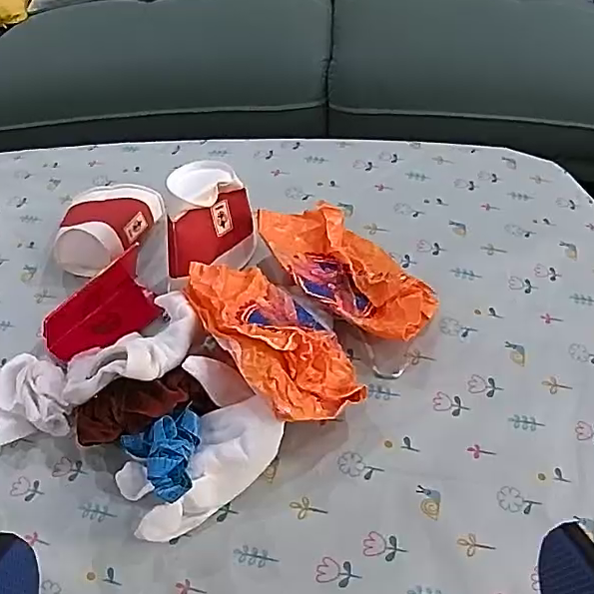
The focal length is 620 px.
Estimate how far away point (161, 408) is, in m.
0.340
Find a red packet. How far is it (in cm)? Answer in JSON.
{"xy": [112, 304], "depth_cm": 45.3}
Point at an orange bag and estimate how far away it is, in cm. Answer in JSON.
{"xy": [333, 264], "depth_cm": 46.5}
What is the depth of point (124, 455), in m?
0.369
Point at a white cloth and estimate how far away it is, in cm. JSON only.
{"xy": [140, 354], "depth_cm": 34.1}
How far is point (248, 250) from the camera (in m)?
0.479
